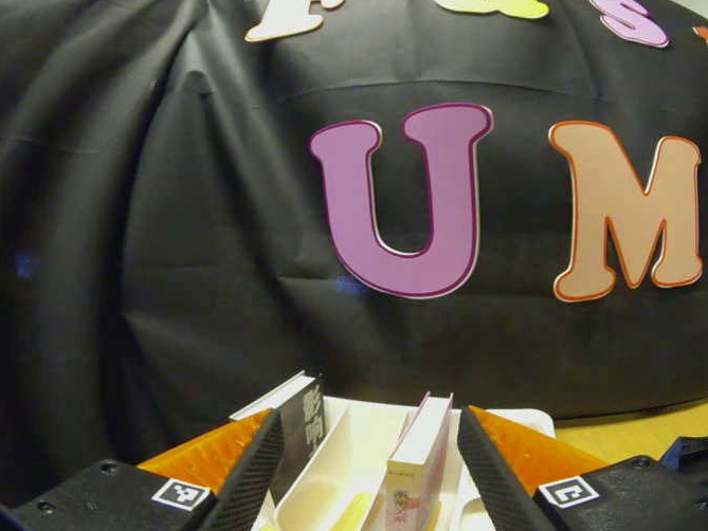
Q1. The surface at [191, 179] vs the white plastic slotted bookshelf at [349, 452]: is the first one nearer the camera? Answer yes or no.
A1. No.

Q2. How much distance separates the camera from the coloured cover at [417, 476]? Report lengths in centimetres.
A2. 21.8 cm.

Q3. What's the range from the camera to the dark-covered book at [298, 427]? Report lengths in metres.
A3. 0.343 m.

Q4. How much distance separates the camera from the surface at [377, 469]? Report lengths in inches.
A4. 16.4 in.

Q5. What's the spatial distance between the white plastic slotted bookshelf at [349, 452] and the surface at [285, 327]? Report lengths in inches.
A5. 11.9 in.

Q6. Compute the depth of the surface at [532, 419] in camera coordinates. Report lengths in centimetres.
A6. 33.6 cm.

